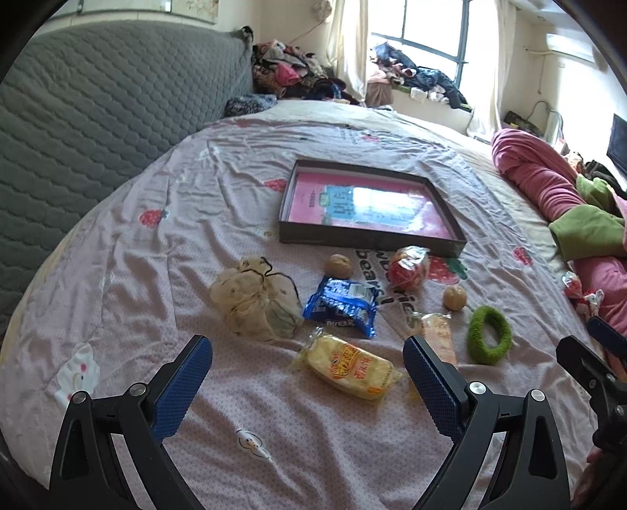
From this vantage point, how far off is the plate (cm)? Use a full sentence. I can't spot any plate.
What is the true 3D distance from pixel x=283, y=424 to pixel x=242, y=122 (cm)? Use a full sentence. The direct distance between pixel x=283, y=424 and pixel x=242, y=122 works out to 93.0 cm.
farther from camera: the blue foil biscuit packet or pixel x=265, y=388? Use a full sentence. Looking at the blue foil biscuit packet and pixel x=265, y=388, the one further back is the blue foil biscuit packet.
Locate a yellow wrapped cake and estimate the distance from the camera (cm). x=349, y=369, 20.1 cm
